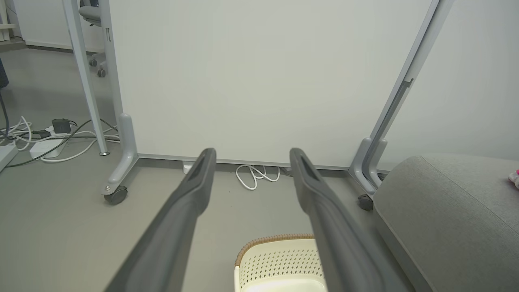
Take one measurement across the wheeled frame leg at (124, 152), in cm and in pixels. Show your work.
Real size ≈ 28.3 cm
Edges: (111, 203), (132, 123)
Apparent size = √((132 − 111)² + (203 − 123)²) = 83 px
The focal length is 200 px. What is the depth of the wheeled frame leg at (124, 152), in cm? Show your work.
Distance = focal length × real size ÷ apparent size = 200 × 28.3 ÷ 83 = 68.2 cm
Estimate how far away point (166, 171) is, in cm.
83.0
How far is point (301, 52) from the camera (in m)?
0.648
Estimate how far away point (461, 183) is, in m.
0.453
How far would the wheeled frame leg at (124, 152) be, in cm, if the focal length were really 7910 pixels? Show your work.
Distance = focal length × real size ÷ apparent size = 7910 × 28.3 ÷ 83 = 2697.0 cm
